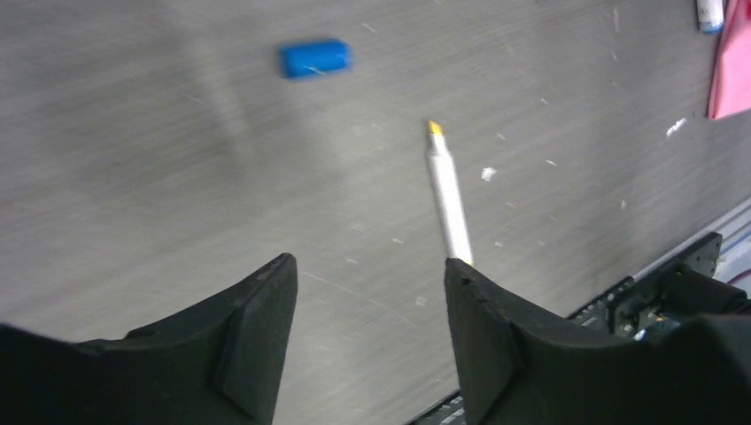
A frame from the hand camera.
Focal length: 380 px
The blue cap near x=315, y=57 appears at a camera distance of 18 cm.
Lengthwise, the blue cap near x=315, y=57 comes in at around 4 cm.
